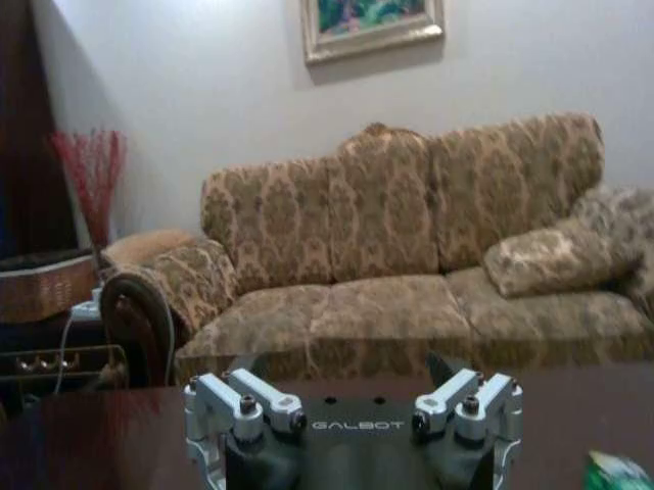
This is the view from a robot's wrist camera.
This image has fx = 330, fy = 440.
How far is point column 609, row 402 from where the picture was taken? No need to be exact.
Point column 609, row 402 is at a depth of 0.6 m.

Which has the larger depth value, point column 608, row 144 or point column 548, row 302?
Out of point column 608, row 144 and point column 548, row 302, the one further from the camera is point column 608, row 144.

What depth would a depth sensor at the camera report for point column 308, row 154? No need to be exact.
Point column 308, row 154 lies at roughly 2.1 m from the camera.

For this image, determine the depth of point column 339, row 20. No need to be exact.
The camera's distance to point column 339, row 20 comes out to 1.9 m.

Can you tell how far point column 274, row 62 is from the camera? No need to be exact.
The range from the camera to point column 274, row 62 is 2.0 m.

How far off is point column 129, row 69 from whoever took this picture? No need to be exact.
Along the camera's viewing axis, point column 129, row 69 is 2.2 m out.

